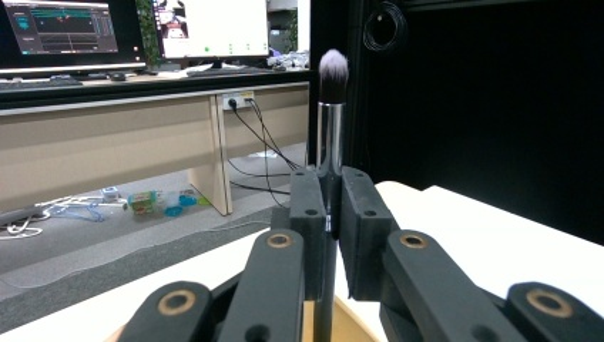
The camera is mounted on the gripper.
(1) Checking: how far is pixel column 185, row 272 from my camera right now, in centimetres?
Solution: around 40 centimetres
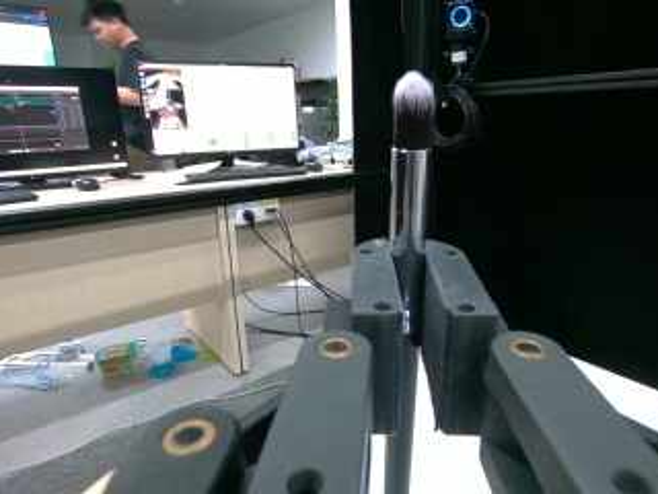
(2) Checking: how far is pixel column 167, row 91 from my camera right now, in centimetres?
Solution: around 135 centimetres
